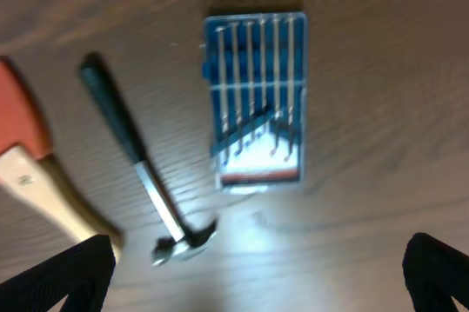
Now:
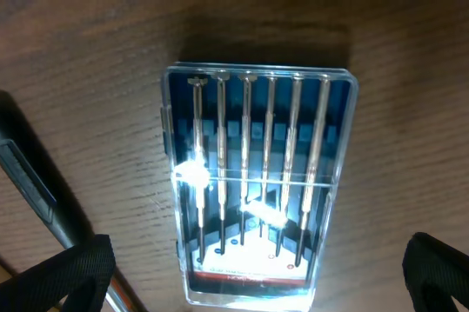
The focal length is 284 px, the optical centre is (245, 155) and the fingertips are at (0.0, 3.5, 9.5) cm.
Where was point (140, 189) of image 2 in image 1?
[181, 114]
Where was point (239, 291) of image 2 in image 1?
[254, 183]
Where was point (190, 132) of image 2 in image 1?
[217, 61]
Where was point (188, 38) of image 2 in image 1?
[212, 7]
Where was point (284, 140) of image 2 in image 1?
[272, 61]
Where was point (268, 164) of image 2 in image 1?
[263, 80]
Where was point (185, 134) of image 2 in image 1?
[215, 62]
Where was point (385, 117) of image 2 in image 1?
[324, 45]
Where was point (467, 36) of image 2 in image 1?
out of view
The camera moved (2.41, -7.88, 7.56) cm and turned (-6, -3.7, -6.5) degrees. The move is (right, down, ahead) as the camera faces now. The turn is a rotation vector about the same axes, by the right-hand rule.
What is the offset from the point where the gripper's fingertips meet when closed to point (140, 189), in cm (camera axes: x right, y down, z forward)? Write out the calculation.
Same point in image 1: (181, 114)
Lens distortion: small
Corrected for the turn = (181, 114) rotated by (6, 3.7, 6.5) degrees = (206, 78)
Parallax in y = 78 − 189 = -111 px
Pixels from centre = 78 − 155 = -77 px
Depth = (focal length × move down − pixels from centre × move ahead) ÷ parallax = (284 × (-7.88) − (-77) × 7.56) ÷ (-111) = (-2237.92 − (-582.12)) ÷ (-111) = -1655.8 ÷ (-111) = 14.9 cm
Right of the camera = (x − centre x) × depth ÷ focal length = (140 − 245) × 14.9 ÷ 284 = -5.5 cm
Down from the camera = (y − centre y) × depth ÷ focal length = (189 − 155) × 14.9 ÷ 284 = 1.8 cm
Offset = (right, down, depth) − fingertips = (-5.5, 1.8, 14.9) − (0.0, 3.5, 9.5) = (-5.5, -1.7, 5.4) cm
Between the fingers? no
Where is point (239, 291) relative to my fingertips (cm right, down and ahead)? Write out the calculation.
Same point in image 1: (254, 183)
Lens distortion: small
Corrected for the turn = (254, 183) rotated by (6, 3.7, 6.5) degrees = (271, 155)
Parallax in y = 155 − 291 = -136 px
Pixels from centre = 155 − 155 = 0 px
Depth = (focal length × move down − pixels from centre × move ahead) ÷ parallax = (284 × (-7.88) − 0 × 7.56) ÷ (-136) = (-2237.92 − 0) ÷ (-136) = -2237.92 ÷ (-136) = 16.5 cm
Right of the camera = (x − centre x) × depth ÷ focal length = (239 − 245) × 16.5 ÷ 284 = -0.3 cm
Down from the camera = (y − centre y) × depth ÷ focal length = (291 − 155) × 16.5 ÷ 284 = 7.9 cm
Offset = (right, down, depth) − fingertips = (-0.3, 7.9, 16.5) − (0.0, 3.5, 9.5) = (-0.3, 4.4, 7.0) cm
Between the fingers? no
